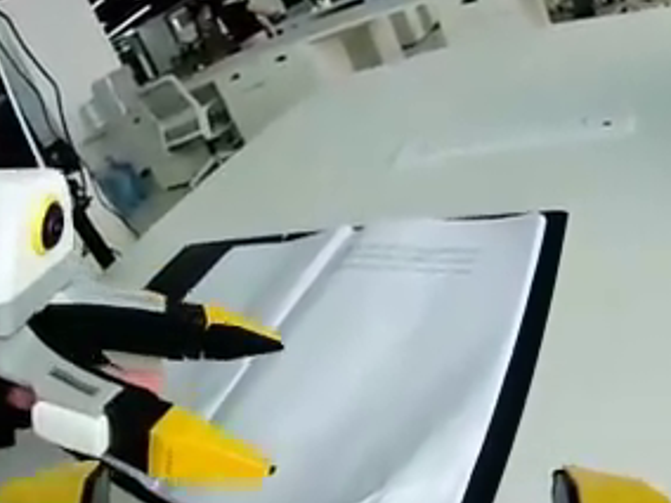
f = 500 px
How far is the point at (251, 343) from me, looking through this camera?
Close to 0.269 meters.
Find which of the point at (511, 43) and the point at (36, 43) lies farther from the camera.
That's the point at (36, 43).
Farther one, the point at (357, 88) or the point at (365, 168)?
I think the point at (357, 88).
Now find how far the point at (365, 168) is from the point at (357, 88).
Just about 0.481 meters.
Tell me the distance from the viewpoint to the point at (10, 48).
I'd estimate 3.537 meters.
